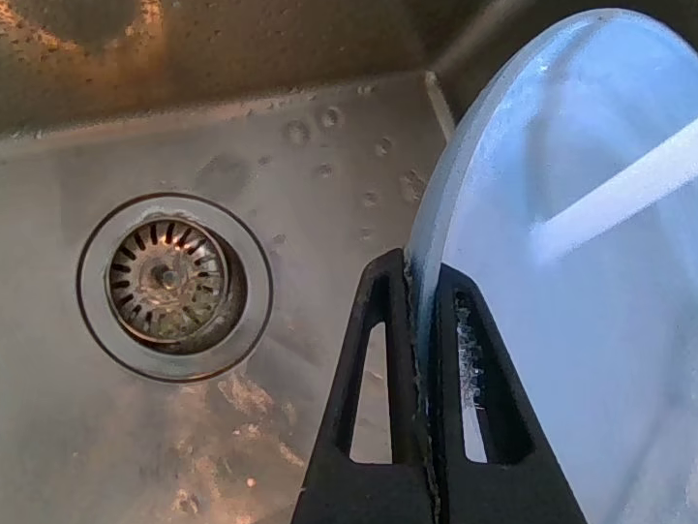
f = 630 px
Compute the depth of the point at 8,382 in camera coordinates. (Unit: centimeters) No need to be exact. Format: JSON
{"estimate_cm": 32}
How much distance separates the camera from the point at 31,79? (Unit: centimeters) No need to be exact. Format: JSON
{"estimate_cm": 31}
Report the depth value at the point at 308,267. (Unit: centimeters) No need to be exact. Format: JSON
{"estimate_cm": 41}
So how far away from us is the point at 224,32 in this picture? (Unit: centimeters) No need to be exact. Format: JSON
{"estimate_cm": 34}
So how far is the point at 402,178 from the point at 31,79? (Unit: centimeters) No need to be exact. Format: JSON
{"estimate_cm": 25}
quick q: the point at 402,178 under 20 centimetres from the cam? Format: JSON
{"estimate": false}
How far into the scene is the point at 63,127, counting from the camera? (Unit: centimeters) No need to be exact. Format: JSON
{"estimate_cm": 36}
